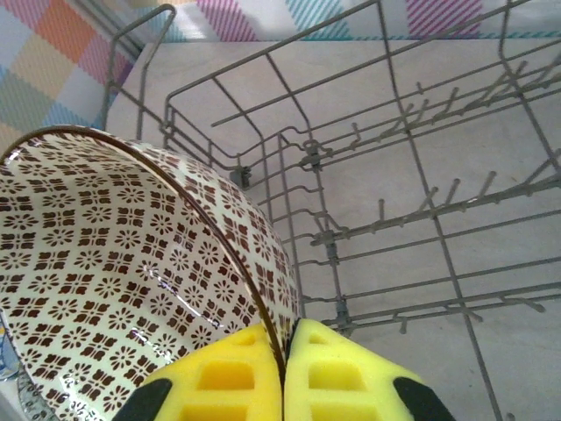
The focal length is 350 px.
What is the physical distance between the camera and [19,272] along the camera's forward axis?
0.412 feet

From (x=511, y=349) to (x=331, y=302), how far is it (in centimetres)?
16.9

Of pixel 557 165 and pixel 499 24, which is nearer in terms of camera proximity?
pixel 557 165

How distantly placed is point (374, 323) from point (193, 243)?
0.27m

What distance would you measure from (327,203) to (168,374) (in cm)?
37.8

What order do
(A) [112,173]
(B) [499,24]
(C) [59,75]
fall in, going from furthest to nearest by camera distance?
(C) [59,75], (B) [499,24], (A) [112,173]

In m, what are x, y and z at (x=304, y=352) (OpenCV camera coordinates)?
(0.006, 0.030, 0.073)

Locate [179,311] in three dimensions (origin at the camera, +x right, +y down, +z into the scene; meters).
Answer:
(-0.041, 0.042, 0.144)

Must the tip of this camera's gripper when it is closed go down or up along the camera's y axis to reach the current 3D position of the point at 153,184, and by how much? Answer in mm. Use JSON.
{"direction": "up", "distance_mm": 45}

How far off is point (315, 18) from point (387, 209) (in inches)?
12.56

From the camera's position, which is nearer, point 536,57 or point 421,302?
point 421,302

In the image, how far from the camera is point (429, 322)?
338 mm

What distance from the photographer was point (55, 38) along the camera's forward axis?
66.3 cm

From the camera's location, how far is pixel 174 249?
0.467ft

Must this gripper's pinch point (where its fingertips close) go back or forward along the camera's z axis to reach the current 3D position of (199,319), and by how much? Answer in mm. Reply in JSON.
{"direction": "forward", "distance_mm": 49}

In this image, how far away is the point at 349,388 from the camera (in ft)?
0.23

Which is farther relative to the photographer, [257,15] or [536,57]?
[257,15]

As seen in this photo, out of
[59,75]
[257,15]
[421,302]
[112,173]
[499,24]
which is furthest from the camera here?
[59,75]

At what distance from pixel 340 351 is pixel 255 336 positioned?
0.02m

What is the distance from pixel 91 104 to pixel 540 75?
79.3 cm

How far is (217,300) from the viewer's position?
13.9 centimetres

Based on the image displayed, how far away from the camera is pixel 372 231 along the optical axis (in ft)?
1.27

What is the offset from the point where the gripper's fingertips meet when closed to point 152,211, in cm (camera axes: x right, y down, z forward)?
(-5.1, -3.5, 4.3)

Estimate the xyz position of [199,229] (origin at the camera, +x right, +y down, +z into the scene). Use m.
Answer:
(-0.030, 0.007, 0.135)

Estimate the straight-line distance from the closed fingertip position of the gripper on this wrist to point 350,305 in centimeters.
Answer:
30.1

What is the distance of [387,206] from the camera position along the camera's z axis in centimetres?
39.8

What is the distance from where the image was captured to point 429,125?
41.0 centimetres
